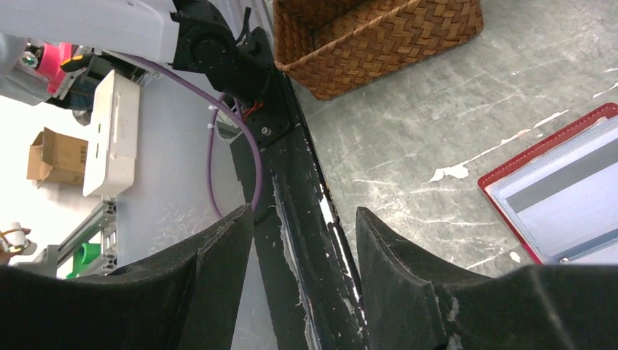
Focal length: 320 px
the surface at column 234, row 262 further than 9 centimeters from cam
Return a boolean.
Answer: True
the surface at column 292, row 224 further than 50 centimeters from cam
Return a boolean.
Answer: False
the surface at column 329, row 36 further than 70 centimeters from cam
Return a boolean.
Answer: False
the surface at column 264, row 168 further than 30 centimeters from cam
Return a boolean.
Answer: True
